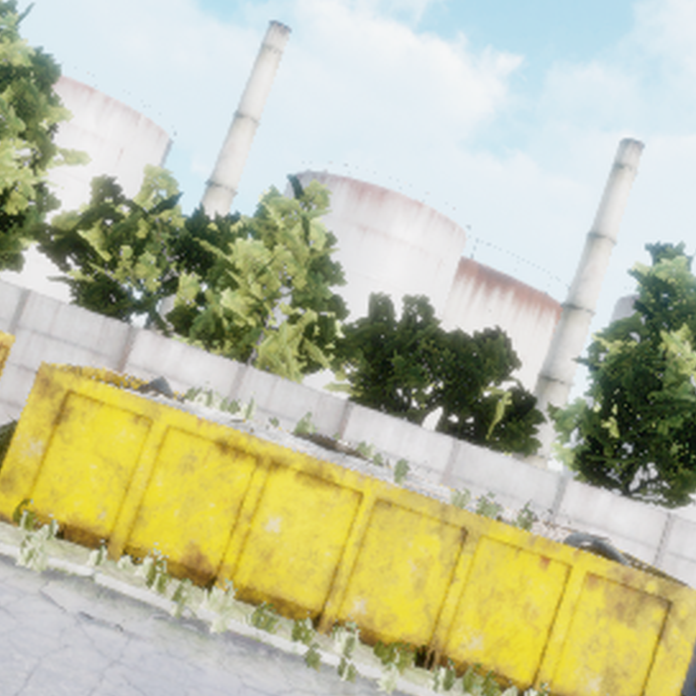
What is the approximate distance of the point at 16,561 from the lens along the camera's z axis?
38.0 feet

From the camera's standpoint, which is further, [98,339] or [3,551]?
[98,339]

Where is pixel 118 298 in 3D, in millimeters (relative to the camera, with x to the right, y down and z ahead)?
(-7223, -1573, 25580)

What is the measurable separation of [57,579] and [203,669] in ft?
9.00

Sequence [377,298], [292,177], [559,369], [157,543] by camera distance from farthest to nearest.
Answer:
[559,369] > [377,298] > [292,177] > [157,543]

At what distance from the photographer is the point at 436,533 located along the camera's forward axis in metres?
13.6

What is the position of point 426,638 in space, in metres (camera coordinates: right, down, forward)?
(1.27, 4.75, 13.54)

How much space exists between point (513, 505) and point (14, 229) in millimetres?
16716

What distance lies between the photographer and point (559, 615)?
44.7 feet

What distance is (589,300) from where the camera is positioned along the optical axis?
2021 inches

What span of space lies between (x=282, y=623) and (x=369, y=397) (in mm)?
13054

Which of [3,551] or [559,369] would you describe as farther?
[559,369]

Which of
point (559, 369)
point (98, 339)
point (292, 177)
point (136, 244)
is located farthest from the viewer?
point (559, 369)

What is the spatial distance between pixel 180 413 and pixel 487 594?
19.3ft

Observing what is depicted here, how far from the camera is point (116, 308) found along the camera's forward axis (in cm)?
2428

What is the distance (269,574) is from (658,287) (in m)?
16.2

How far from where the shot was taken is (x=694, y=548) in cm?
2126

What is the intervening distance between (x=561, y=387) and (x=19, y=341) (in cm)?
3721

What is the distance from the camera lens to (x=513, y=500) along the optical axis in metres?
21.1

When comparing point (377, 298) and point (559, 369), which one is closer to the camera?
point (377, 298)

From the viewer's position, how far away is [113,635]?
1012cm

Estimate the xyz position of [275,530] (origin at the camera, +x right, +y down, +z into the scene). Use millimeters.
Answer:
(-1208, 3009, 13509)

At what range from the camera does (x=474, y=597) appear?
44.7 ft
